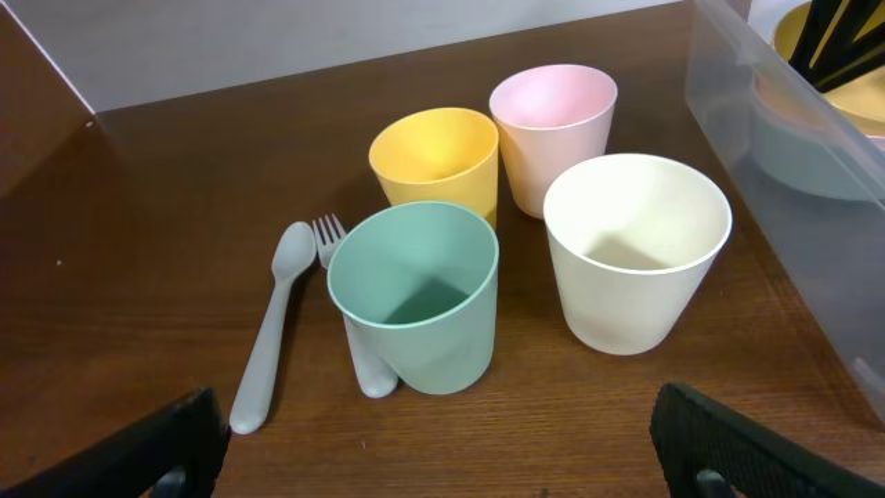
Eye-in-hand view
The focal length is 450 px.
Which direction, left or right, do you sweep the white spoon located at (x=296, y=249) to get it farther from the gripper, as the camera sees it? Left.
From the camera's view, would pushing the pink cup located at (x=551, y=103) on its right side make it slide toward the green cup located at (x=412, y=269)? Yes.
If columns are counted from the image's right edge, is the pink cup located at (x=551, y=103)'s column number minus the white spoon located at (x=296, y=249)'s negative or positive? Negative.
After applying np.flipud to the image, which would appear higher, the yellow cup located at (x=434, y=150) or the green cup located at (x=412, y=269)? The green cup.
Would the white fork located at (x=376, y=378) have a bigger row number than the green cup located at (x=412, y=269) in an image array where row 0 is the top? Yes.
